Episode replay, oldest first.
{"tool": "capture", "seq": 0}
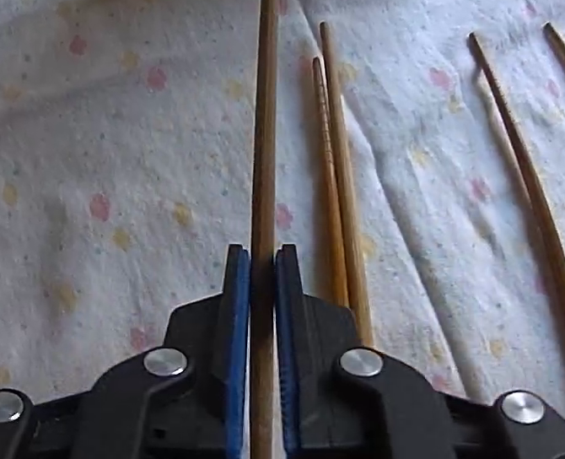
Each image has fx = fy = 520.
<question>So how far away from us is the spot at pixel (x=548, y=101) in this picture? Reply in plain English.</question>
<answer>Looks like 21.2 centimeters.</answer>
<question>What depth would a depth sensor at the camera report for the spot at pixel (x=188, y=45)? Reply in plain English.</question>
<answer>Depth: 19.5 centimeters.</answer>
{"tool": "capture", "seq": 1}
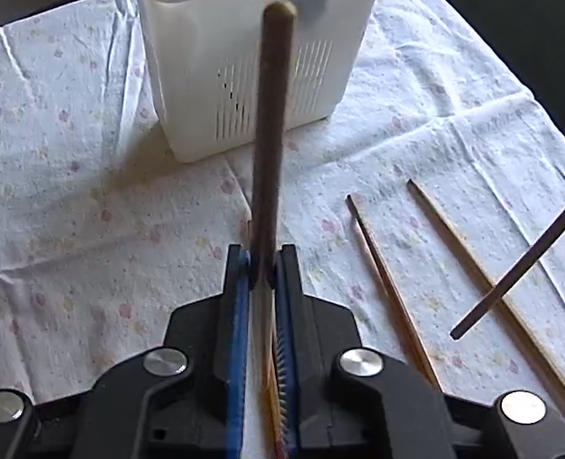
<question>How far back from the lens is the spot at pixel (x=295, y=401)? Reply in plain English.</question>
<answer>It's 8.2 centimeters away.</answer>
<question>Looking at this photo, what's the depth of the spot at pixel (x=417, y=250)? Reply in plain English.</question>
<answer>The camera is 35.5 centimeters from the spot at pixel (x=417, y=250).</answer>
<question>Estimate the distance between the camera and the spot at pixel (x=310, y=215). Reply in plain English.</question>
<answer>That's 35.7 centimeters.</answer>
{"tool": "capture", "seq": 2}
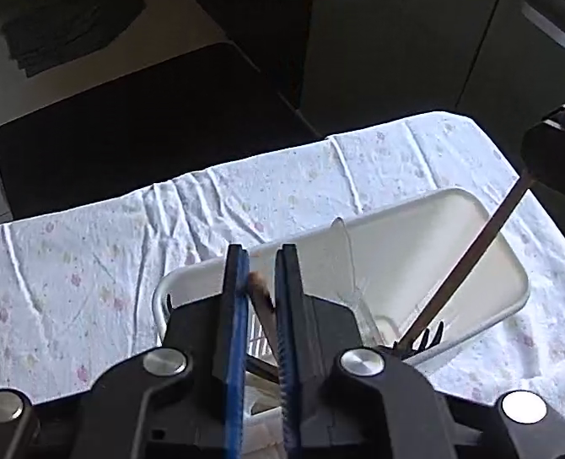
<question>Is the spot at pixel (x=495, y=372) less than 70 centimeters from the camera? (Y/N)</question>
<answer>Y</answer>
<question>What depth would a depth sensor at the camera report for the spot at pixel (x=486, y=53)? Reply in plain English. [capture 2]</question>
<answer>68.8 centimeters, roughly.</answer>
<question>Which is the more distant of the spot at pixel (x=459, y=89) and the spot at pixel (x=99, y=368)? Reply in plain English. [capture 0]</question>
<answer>My answer is the spot at pixel (x=459, y=89).</answer>
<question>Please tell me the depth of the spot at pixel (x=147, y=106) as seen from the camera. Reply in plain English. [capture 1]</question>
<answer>Its depth is about 38.1 centimeters.</answer>
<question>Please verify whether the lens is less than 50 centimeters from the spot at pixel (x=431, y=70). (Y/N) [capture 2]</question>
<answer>N</answer>
